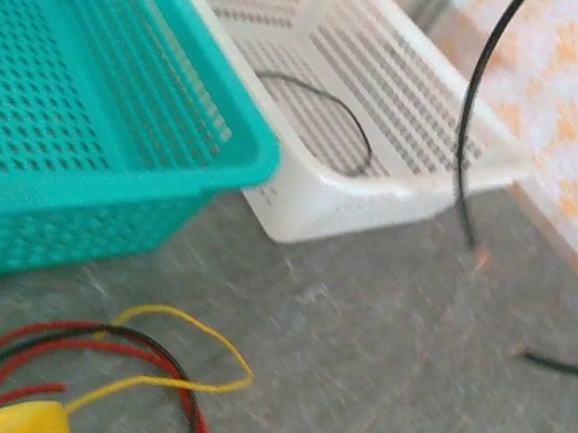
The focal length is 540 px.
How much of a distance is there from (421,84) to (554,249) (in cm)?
25.0

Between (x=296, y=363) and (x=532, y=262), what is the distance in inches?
13.14

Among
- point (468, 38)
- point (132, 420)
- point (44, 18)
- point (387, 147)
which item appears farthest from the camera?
point (468, 38)

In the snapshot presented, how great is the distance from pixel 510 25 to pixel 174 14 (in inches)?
19.51

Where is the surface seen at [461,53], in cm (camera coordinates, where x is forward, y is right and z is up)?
(73.5, 24.2, 22.8)

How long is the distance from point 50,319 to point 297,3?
0.451m

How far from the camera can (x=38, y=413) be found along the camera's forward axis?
0.291 feet

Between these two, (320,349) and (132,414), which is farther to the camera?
(320,349)

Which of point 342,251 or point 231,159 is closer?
point 231,159

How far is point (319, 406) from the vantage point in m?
0.326

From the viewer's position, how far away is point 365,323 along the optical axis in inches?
15.28

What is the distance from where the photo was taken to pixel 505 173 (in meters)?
0.409

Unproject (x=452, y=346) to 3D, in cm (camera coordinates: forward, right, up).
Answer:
(41.2, 12.9, -10.3)

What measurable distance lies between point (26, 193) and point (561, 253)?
568 millimetres

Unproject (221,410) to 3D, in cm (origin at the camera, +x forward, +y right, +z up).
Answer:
(29.7, -3.7, -10.8)

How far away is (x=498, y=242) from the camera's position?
547mm

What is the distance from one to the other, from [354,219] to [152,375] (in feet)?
0.592

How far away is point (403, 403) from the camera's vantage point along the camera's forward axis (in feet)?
1.162

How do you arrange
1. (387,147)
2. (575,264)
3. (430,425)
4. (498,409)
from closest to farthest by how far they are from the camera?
(430,425), (498,409), (387,147), (575,264)

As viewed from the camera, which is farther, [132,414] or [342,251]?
[342,251]

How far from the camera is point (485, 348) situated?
16.90 inches

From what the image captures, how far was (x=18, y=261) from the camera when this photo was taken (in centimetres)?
28.2

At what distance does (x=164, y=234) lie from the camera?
0.325 metres
